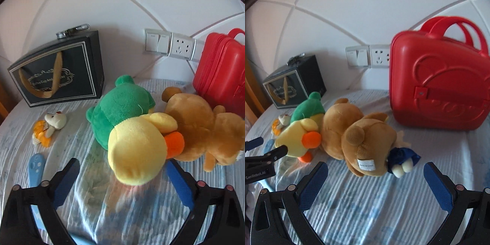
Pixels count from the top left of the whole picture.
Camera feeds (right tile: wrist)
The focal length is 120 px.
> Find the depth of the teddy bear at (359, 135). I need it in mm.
153
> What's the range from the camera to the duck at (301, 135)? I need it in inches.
8.5
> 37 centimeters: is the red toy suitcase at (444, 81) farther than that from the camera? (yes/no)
no
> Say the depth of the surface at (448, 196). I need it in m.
0.053
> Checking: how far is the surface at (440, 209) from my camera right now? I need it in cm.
15.1
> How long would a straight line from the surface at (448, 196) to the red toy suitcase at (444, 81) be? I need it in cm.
19.2
